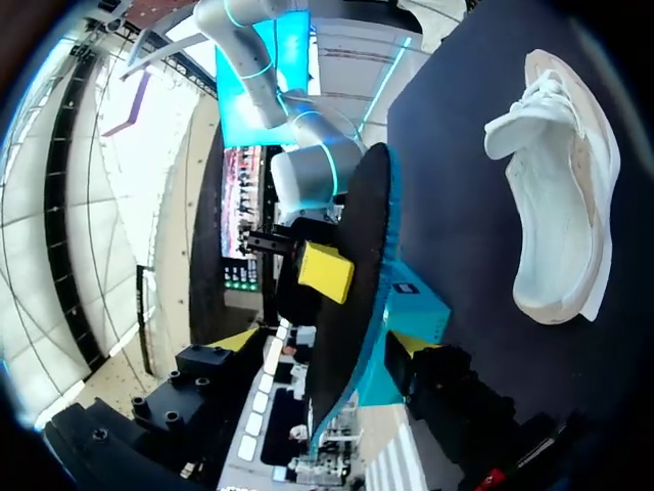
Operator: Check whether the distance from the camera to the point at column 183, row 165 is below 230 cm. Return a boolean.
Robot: False
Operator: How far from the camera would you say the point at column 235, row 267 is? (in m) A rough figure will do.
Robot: 6.92 m
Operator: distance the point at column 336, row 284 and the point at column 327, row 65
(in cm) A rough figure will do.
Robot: 440 cm
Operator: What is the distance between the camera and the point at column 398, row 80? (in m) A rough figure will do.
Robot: 2.62 m
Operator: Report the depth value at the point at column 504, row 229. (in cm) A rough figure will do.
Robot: 24 cm
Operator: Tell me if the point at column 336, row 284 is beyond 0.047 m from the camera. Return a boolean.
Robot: True
